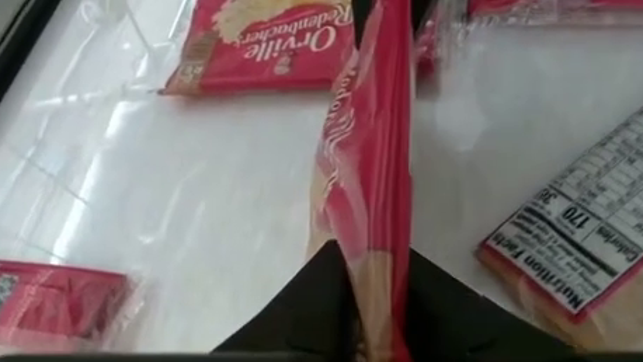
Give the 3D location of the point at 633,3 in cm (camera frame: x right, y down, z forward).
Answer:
(13.3, -7.5, 19.2)

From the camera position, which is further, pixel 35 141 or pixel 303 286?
pixel 35 141

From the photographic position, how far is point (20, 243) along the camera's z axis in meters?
0.260

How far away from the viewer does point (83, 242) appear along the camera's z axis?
0.799 feet

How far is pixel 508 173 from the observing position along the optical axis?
0.182 meters

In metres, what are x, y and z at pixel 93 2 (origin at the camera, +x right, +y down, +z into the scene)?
(-0.191, -0.150, 0.380)

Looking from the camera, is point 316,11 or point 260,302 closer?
point 260,302

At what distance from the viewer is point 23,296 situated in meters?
0.222

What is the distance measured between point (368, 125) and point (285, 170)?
0.414ft

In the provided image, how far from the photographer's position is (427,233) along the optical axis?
0.181 metres

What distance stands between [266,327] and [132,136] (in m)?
0.239

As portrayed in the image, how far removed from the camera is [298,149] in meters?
0.224

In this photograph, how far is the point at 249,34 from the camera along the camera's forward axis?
0.860ft

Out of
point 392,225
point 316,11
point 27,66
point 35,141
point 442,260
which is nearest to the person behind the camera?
point 392,225

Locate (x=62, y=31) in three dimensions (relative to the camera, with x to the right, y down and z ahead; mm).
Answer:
(-213, -123, 373)

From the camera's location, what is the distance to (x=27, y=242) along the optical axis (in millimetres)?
259

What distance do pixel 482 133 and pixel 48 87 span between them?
310mm

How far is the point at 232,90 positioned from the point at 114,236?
0.100 metres

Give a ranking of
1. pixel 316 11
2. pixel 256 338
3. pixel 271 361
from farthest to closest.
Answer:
pixel 316 11
pixel 256 338
pixel 271 361

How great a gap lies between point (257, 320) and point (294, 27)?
0.213 metres

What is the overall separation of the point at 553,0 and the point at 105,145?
25.6 cm

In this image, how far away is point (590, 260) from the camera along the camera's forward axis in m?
0.145
